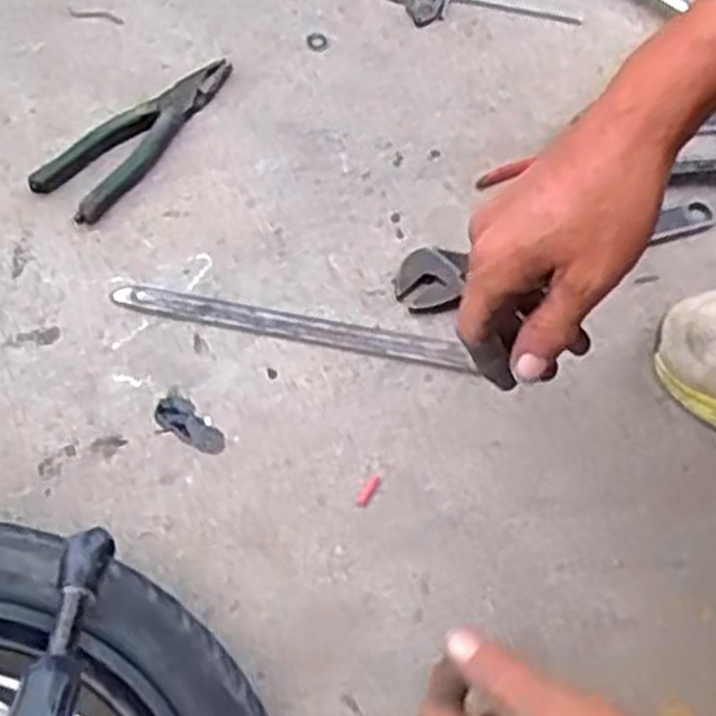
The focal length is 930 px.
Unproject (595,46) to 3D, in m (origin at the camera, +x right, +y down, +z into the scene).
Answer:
(0.201, -0.266, 0.814)

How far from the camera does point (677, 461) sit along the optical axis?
2.035 ft

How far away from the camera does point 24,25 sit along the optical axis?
75.9cm

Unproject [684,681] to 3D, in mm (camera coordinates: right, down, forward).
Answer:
(185, 185, 551)

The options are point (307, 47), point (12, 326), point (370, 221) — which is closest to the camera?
point (12, 326)

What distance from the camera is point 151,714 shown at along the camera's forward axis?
1.490 feet

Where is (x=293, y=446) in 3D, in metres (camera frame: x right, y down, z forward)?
(-0.043, 0.057, 0.603)

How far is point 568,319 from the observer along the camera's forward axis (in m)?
0.449

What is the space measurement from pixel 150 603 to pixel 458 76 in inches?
20.30

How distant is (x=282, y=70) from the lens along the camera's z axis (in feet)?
2.532

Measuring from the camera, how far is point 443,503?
1.954 ft

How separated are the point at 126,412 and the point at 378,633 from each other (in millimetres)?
213

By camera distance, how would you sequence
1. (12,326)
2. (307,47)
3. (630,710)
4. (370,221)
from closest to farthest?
(630,710), (12,326), (370,221), (307,47)

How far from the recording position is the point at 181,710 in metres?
0.456

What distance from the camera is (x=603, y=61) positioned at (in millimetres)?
811

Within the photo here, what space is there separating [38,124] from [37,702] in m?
0.482

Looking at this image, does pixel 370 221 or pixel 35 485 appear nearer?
pixel 35 485

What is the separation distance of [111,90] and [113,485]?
13.29 inches

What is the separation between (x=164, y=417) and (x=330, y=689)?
199 mm

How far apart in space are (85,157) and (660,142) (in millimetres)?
441

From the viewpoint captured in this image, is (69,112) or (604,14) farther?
(604,14)

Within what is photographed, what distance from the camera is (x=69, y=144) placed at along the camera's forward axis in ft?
2.289

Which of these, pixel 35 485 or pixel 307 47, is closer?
pixel 35 485
